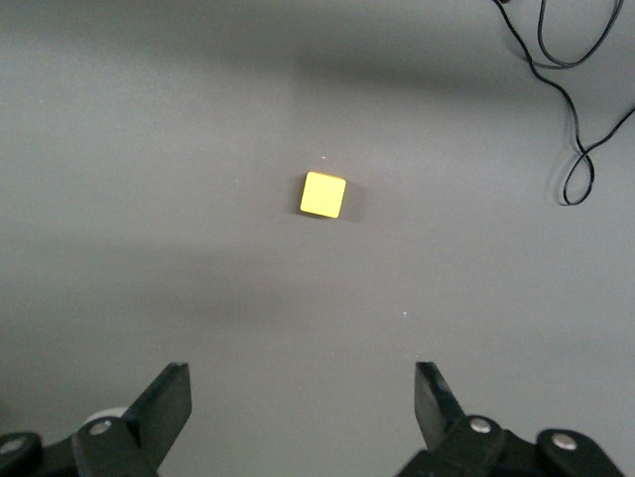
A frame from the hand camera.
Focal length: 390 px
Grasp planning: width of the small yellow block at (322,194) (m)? 0.050
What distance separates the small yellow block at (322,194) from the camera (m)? 0.487
